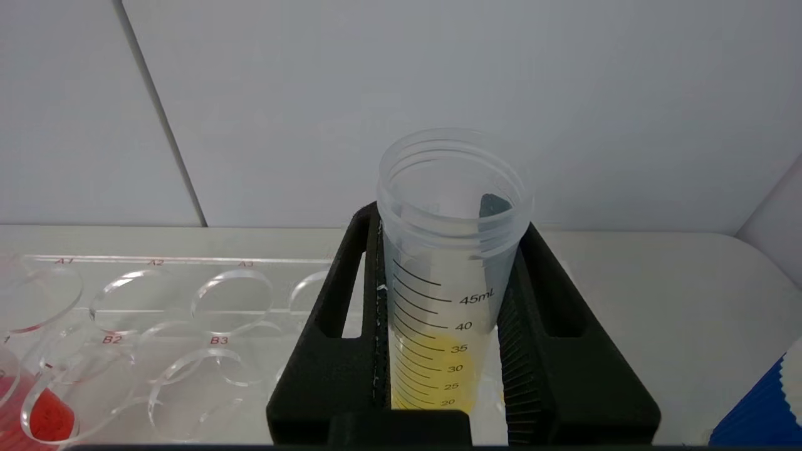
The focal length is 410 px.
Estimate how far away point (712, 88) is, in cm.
23.4
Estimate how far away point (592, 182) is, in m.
0.28
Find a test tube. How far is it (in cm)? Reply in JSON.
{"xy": [477, 230], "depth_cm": 9.8}
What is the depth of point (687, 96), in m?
0.24
